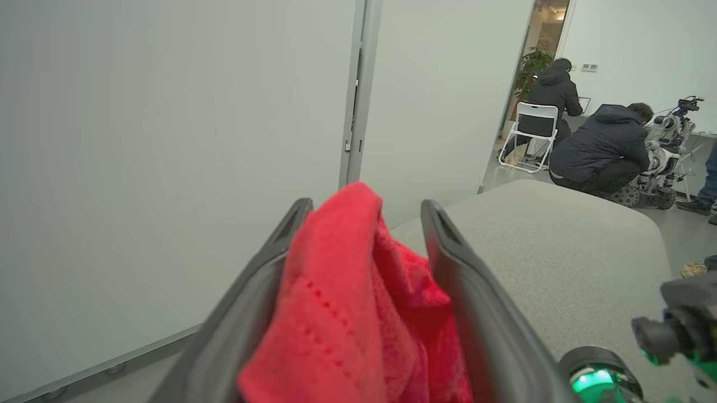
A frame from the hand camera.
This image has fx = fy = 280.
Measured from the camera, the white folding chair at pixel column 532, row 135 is 295.2 centimetres away.
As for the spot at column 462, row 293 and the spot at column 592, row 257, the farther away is the spot at column 592, row 257.
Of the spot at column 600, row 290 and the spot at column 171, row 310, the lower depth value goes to the spot at column 600, row 290.
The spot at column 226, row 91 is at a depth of 50.7 centimetres.
